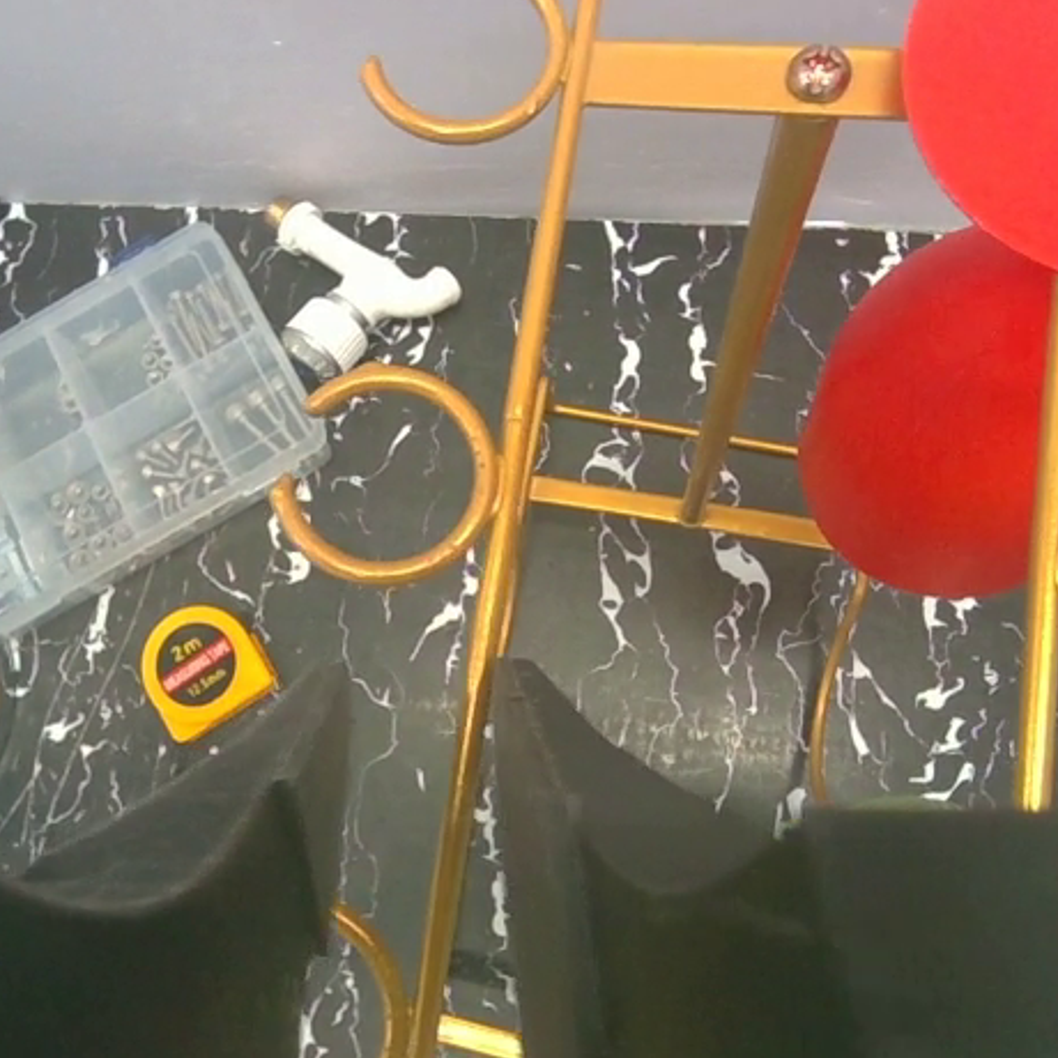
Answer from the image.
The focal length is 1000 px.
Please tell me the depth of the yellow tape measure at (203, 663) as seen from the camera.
475 mm

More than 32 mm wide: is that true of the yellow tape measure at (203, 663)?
yes

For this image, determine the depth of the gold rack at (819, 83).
146 mm

